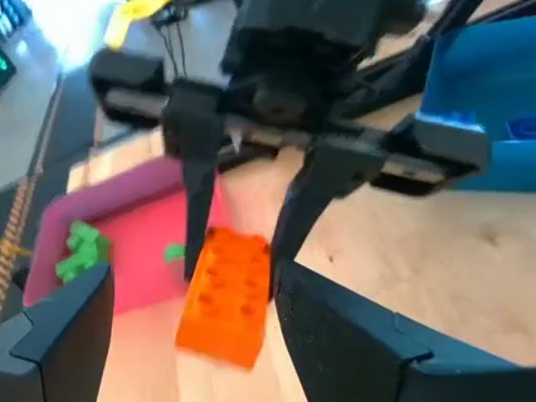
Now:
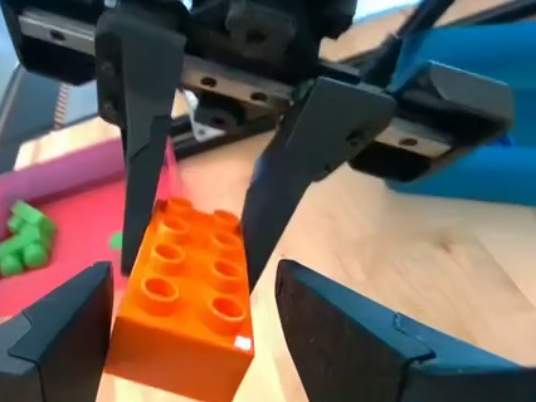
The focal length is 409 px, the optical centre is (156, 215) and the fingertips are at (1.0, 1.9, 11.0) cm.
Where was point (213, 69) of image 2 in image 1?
[249, 125]
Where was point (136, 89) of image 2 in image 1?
[191, 153]
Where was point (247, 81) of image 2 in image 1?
[275, 132]
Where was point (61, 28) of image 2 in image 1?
[133, 102]
